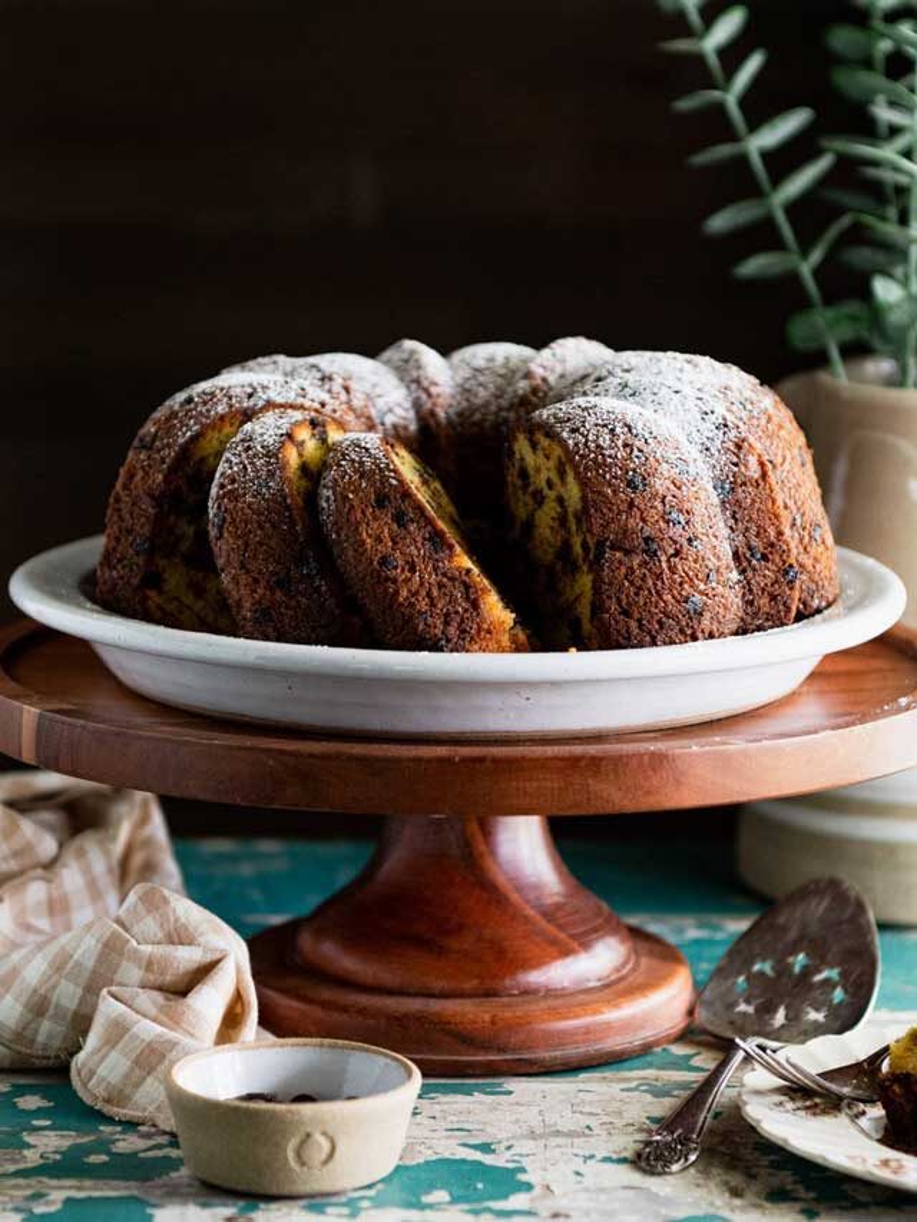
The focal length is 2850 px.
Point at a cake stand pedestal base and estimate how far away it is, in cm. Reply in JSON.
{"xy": [474, 959], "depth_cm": 99.1}
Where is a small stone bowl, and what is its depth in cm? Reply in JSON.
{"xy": [293, 1129], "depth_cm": 85.7}
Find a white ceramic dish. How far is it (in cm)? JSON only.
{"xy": [454, 674], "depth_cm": 89.3}
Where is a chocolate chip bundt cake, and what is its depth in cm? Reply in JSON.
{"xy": [522, 480], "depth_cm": 99.1}
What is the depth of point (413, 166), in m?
1.265
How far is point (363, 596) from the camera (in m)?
0.946
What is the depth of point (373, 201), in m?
1.267
